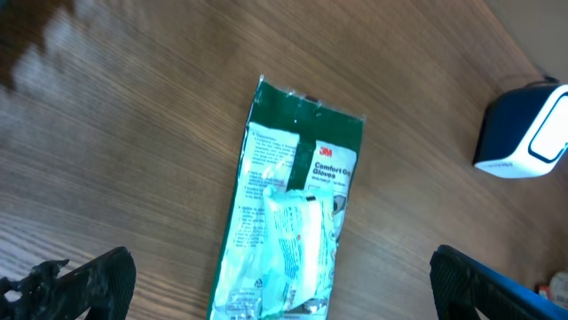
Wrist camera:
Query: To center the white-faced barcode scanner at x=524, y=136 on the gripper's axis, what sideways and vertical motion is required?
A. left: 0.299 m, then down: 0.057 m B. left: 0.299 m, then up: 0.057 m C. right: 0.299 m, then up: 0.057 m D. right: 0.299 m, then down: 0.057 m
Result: D. right: 0.299 m, then down: 0.057 m
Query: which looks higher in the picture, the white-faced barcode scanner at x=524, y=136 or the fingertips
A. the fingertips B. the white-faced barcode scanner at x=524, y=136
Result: B. the white-faced barcode scanner at x=524, y=136
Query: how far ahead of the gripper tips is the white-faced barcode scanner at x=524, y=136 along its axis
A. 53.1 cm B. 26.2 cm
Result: B. 26.2 cm
